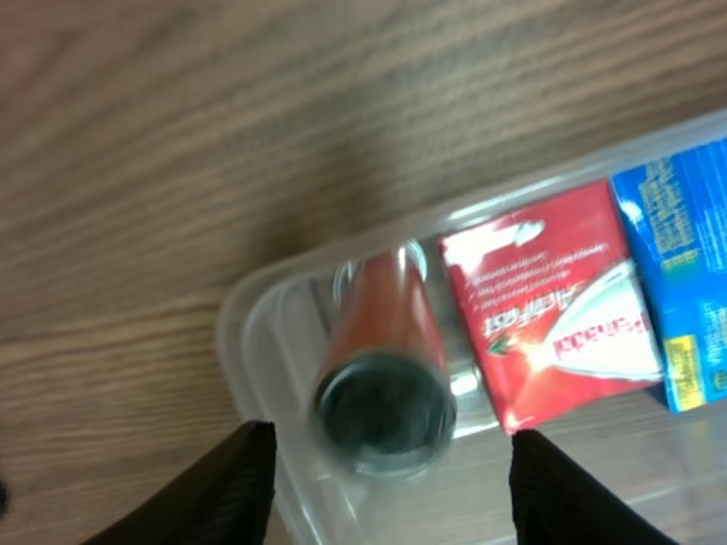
Query: What distance separates the surface at column 123, row 442 from the camera, in millimetres?
Result: Looks like 249 millimeters.
Query: Say the depth of the surface at column 589, row 342. Measure in millimetres.
Result: It's 196 millimeters away.
Query: I want to know how far the surface at column 692, row 454 is from the camera. Measure in millimetres.
Result: About 243 millimeters from the camera.
Query: How far from the camera would you say the surface at column 283, row 185 is, in millimetres?
Result: I'd estimate 221 millimeters.
Query: Please determine how far apart the surface at column 692, row 454 and the surface at column 123, row 442 are. Measure in millimetres.
Result: ~290 millimeters
Query: Depth estimate for the surface at column 280, row 130, please. Measure in millimetres.
Result: Roughly 216 millimeters from the viewpoint.
